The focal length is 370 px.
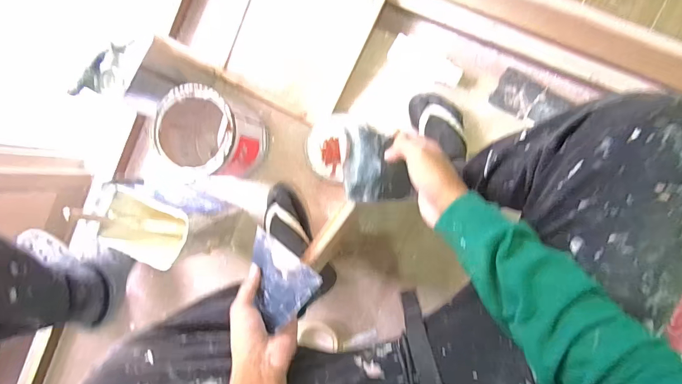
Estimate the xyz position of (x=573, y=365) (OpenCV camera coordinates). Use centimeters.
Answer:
(20.3, 15.2, 32.3)

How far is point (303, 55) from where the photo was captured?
804mm

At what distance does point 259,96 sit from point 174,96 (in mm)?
210

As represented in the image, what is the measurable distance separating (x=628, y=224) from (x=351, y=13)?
0.640 meters

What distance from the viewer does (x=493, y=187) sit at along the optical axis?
53.1cm

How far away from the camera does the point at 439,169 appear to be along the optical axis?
1.300ft

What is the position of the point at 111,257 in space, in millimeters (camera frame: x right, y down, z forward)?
(-487, 138, 783)

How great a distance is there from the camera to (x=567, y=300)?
334mm

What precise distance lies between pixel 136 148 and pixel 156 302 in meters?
0.374

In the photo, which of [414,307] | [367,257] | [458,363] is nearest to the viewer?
[458,363]

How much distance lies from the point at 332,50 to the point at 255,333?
59.5cm

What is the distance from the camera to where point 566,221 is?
0.350 m

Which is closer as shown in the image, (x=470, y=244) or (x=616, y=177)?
(x=616, y=177)

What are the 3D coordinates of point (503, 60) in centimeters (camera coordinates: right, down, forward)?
(33.5, -27.0, 76.0)

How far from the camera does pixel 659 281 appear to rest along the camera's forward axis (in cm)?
32.5

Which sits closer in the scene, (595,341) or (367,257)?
(595,341)

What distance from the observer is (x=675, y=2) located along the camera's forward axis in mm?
962

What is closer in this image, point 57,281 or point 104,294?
point 57,281

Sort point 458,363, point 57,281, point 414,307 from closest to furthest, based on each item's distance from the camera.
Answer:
1. point 458,363
2. point 414,307
3. point 57,281

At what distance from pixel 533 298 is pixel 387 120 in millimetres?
545

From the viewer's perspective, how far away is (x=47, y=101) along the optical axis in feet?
3.812

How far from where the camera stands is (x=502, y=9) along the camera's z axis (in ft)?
2.069

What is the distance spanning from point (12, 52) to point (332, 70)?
3.171 feet
